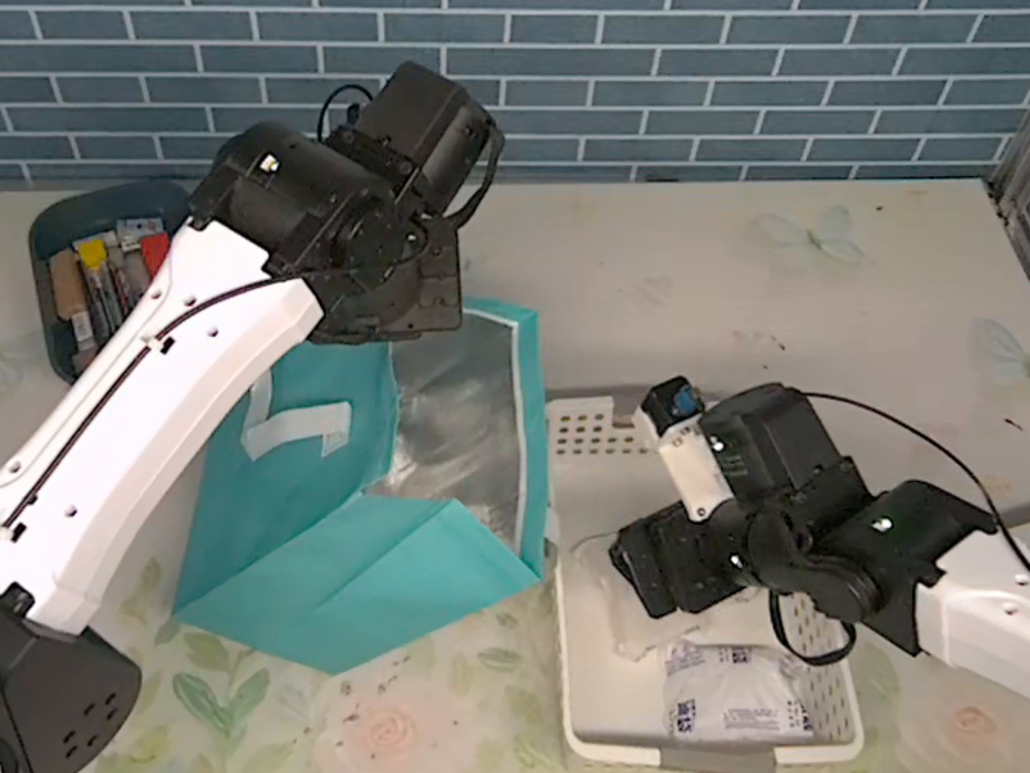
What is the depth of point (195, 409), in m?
0.49
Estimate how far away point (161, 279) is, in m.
0.50
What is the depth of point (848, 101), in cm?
118.8
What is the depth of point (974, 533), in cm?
58.3
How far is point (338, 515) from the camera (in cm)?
70.0
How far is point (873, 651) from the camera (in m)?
0.91
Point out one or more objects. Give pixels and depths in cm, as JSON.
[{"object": "white printed ice pack", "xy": [715, 692], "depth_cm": 85.5}]
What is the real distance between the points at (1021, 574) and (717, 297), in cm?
61.7
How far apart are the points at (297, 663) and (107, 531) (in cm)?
44.9
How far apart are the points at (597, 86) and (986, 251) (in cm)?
45.4
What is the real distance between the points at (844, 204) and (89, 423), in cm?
97.6
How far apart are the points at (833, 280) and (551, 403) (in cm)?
40.4
